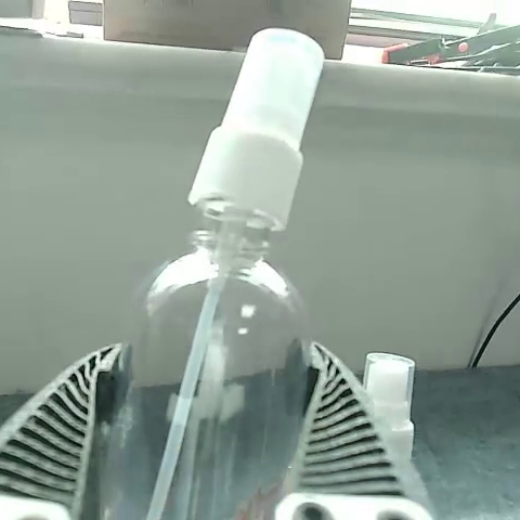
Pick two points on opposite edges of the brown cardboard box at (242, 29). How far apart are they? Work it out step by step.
Real span: about 17.6 cm
Endpoints: (104, 29), (346, 29)
Apparent span = 346 - 104 = 242 px
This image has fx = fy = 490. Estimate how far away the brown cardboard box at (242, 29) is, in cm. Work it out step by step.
Depth = focal length * real span / apparent span = 490 * 17.6 / 242 = 35.6 cm
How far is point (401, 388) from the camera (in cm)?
19.0
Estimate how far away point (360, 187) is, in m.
0.403
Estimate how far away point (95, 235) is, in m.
0.379
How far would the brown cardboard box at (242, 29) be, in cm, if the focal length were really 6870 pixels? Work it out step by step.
Depth = focal length * real span / apparent span = 6870 * 17.6 / 242 = 499.6 cm
